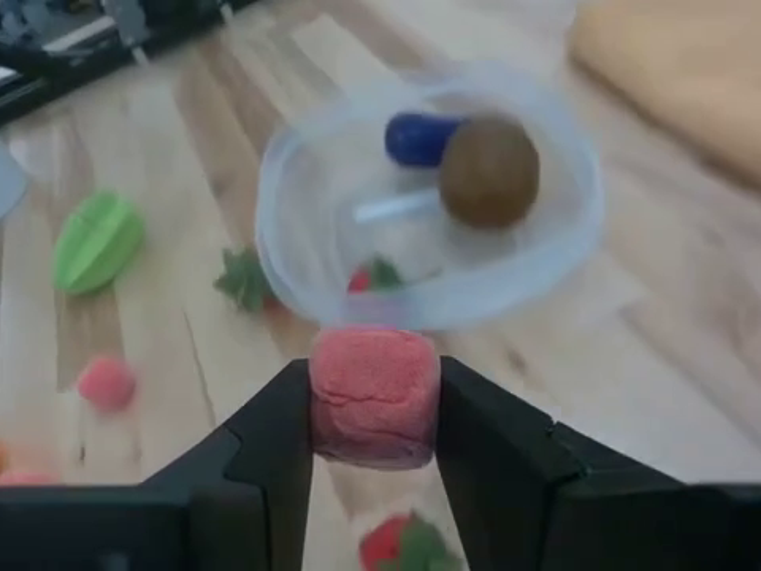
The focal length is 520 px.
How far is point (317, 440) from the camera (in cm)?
9.3
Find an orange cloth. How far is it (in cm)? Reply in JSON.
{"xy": [712, 62], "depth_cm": 29.2}
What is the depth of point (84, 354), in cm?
32.5
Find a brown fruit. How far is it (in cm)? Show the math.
Position in the image: (490, 156)
Opposite edges: (489, 116), (489, 227)
Span in pixels = 227 - 116 = 111 px
True span ~ 6.0 cm
Depth = focal length * true span / span in pixels = 520 * 6.0 / 111 = 28.1 cm
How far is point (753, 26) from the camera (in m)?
0.295
